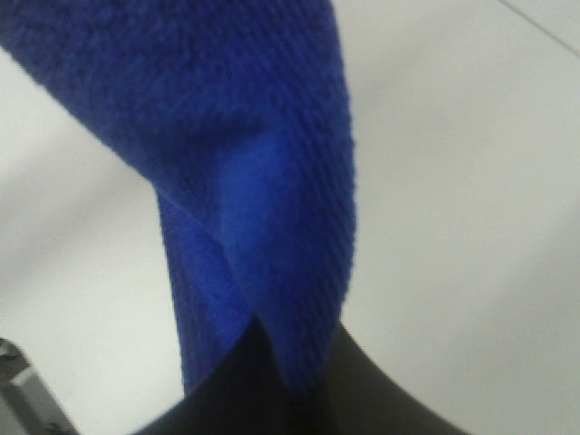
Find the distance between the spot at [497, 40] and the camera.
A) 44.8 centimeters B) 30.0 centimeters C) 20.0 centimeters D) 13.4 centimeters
A
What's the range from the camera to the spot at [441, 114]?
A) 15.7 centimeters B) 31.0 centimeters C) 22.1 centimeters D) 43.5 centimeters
D
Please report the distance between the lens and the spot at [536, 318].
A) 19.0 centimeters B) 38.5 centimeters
B
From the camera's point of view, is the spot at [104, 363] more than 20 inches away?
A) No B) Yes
A
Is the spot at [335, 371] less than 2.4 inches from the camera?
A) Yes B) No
B
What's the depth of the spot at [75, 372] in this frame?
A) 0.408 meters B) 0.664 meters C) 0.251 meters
A
